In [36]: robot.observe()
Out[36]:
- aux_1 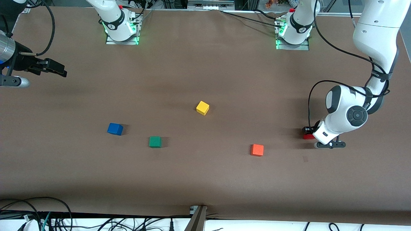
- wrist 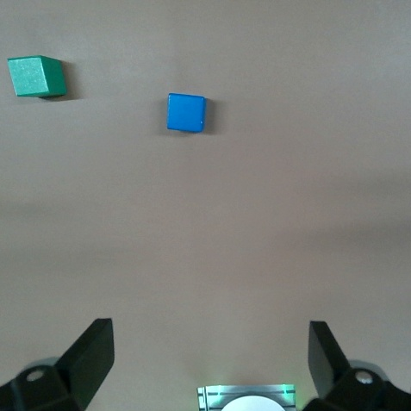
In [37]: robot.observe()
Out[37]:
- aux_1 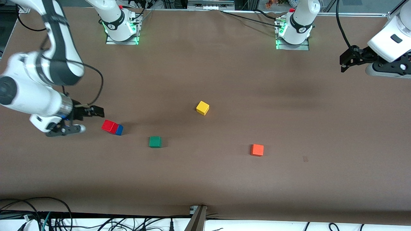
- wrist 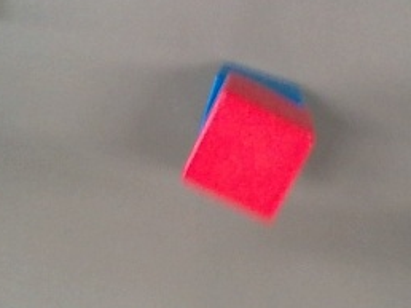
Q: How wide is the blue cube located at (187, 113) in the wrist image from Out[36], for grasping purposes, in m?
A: 0.053 metres.
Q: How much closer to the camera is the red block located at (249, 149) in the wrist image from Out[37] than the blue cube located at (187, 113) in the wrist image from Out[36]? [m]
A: 0.160 metres.
